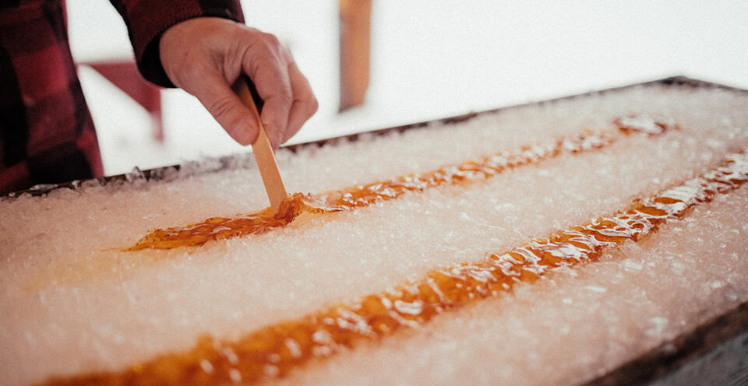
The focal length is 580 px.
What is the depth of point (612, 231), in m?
0.40
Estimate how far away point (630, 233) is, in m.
0.39
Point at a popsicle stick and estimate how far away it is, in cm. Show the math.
Position in the image: (263, 149)
Endpoints: (241, 78), (277, 210)
Apparent span = √((277 − 241)² + (210 − 78)²) = 137 px
Physical span ≈ 9.5 cm
Depth = focal length × physical span / apparent span = 580 × 9.5 / 137 = 40.2 cm
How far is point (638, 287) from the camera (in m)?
0.34
